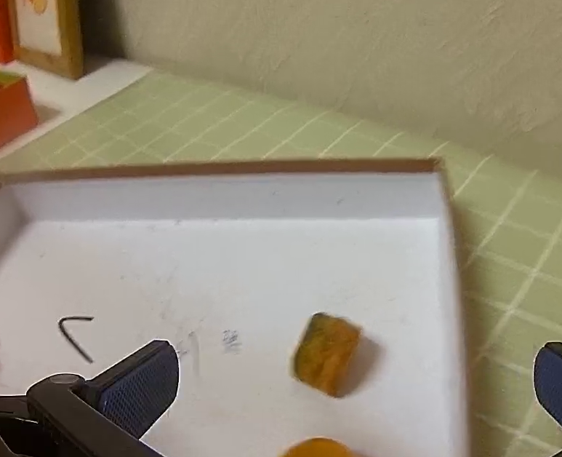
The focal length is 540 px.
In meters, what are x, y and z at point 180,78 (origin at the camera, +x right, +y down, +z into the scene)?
(-0.113, -0.164, 0.582)

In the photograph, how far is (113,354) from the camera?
0.285 meters

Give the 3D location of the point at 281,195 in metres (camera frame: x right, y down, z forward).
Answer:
(0.000, -0.021, 0.347)

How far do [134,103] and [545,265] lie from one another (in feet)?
1.411

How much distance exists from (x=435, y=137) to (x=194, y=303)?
9.11 inches

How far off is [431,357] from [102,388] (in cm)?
19.2

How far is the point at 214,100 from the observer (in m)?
0.523

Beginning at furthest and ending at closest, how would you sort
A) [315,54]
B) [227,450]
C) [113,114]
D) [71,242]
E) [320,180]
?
[113,114] > [315,54] > [71,242] > [320,180] > [227,450]

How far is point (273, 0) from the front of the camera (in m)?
0.489

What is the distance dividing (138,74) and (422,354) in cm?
52.2

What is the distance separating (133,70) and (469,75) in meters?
0.434

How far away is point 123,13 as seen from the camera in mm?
676

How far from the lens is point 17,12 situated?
0.764m

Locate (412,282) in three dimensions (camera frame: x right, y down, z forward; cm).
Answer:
(7.3, 3.0, 29.7)

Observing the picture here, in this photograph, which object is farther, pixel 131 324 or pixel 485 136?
pixel 485 136

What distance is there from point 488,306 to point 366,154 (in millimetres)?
169

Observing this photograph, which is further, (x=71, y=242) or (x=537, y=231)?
(x=71, y=242)

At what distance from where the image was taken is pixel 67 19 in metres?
0.635

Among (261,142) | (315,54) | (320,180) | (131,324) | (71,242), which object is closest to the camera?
(131,324)

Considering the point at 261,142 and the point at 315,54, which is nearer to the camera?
the point at 261,142

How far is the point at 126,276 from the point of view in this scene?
1.107 ft

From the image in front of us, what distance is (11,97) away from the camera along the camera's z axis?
20.86 inches

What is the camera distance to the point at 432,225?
1.081ft
